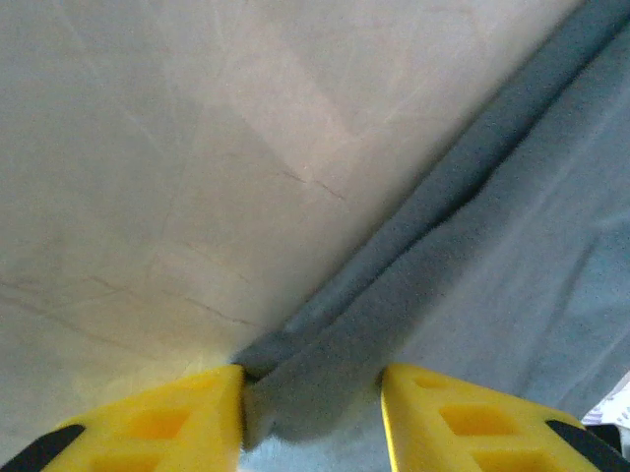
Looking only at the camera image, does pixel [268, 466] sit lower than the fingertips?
Yes.
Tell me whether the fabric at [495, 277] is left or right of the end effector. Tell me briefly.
Looks like right.
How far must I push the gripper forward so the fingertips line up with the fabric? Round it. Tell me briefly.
About 3 centimeters.
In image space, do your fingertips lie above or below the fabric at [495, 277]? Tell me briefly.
In the 2D image, the fingertips are below the fabric at [495, 277].
